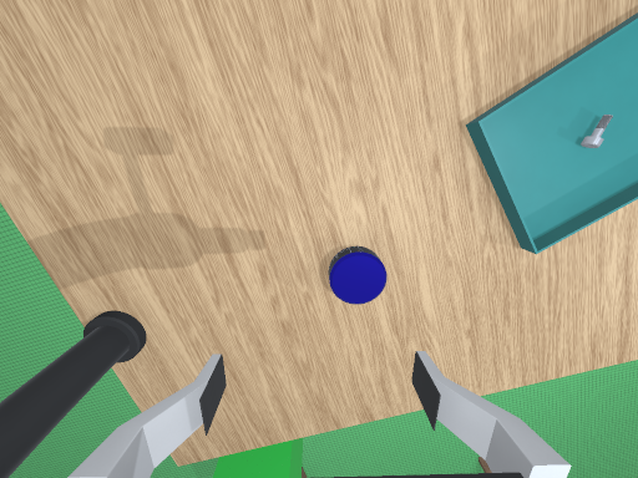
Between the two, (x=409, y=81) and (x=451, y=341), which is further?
(x=451, y=341)

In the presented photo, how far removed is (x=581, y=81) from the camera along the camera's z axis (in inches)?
12.76

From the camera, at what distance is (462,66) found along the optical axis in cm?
32.0

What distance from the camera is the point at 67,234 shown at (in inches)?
14.84

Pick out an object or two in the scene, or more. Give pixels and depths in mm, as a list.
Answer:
- tray (553, 137): 343 mm
- bolt (597, 132): 330 mm
- can (357, 275): 364 mm

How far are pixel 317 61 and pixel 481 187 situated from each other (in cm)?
28.5

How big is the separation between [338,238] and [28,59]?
456 mm

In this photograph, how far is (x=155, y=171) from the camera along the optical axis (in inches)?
13.86

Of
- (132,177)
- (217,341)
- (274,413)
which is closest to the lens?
(132,177)

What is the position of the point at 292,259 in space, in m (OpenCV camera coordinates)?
(-0.042, 0.032, 0.393)

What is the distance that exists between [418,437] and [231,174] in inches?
81.84

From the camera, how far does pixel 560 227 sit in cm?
37.8

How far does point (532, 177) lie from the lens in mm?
359

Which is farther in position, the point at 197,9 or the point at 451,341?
the point at 451,341

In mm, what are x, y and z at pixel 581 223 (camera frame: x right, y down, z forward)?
(377, -22, 361)

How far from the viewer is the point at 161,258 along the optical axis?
39.0cm

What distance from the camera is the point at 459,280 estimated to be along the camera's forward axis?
0.41 metres

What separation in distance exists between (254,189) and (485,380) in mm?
535
